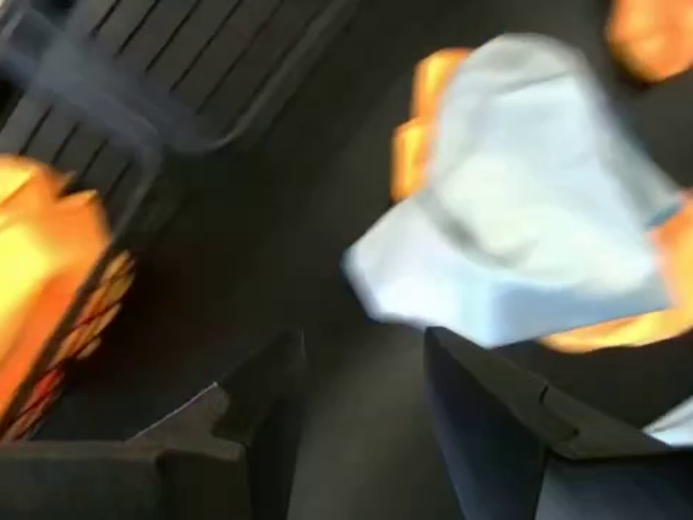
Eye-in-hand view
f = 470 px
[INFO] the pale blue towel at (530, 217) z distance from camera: 25.2 cm.
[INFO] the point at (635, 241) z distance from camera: 24.0 cm.
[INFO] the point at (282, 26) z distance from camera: 33.9 cm.
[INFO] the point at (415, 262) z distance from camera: 27.4 cm.
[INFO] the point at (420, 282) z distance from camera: 26.7 cm.
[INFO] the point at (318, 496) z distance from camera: 33.2 cm.
